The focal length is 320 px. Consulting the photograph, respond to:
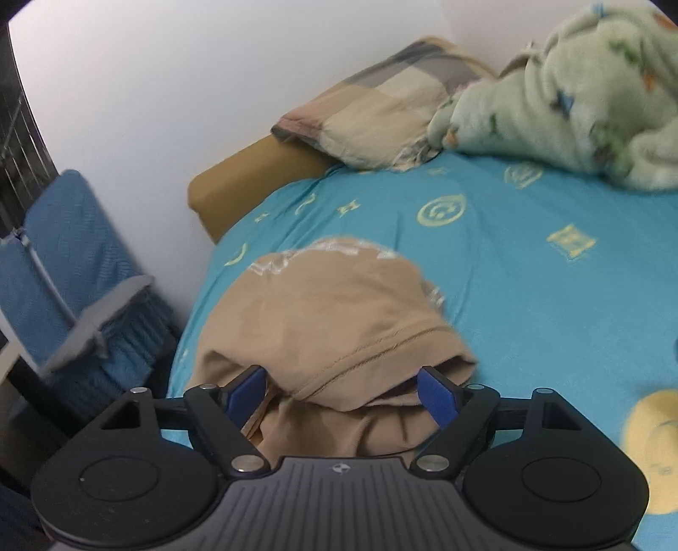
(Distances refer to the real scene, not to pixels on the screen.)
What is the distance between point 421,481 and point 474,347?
0.610ft

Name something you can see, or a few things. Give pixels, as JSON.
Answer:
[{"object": "crumpled tan garment", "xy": [331, 322]}]

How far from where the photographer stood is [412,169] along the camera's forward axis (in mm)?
589

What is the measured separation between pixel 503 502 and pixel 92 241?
120.0 centimetres

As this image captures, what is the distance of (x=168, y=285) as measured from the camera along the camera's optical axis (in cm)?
101.7

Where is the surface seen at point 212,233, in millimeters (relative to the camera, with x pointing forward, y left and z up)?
(840, 371, 179)

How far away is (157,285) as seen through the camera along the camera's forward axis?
1009mm

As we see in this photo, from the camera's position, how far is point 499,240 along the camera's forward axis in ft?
1.017

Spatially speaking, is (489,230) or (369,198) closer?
(489,230)

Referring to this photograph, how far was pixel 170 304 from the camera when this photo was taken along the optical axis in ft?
3.456

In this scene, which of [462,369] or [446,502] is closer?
[446,502]

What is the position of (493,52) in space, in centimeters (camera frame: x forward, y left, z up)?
(72.7, -50.5, 81.7)

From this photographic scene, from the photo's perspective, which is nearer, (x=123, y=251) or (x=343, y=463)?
(x=343, y=463)

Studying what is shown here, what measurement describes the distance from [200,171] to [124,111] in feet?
1.194

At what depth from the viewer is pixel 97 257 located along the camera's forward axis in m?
0.845

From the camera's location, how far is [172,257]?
968 mm

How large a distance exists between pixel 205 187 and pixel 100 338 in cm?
49.9

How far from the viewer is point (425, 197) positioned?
470 mm
